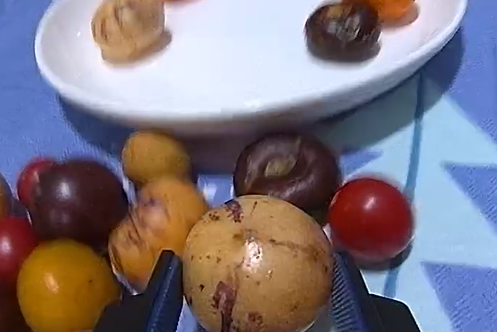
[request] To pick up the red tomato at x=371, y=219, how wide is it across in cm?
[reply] 2.8
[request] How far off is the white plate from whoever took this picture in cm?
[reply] 23.7
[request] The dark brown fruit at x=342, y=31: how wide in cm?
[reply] 3.7
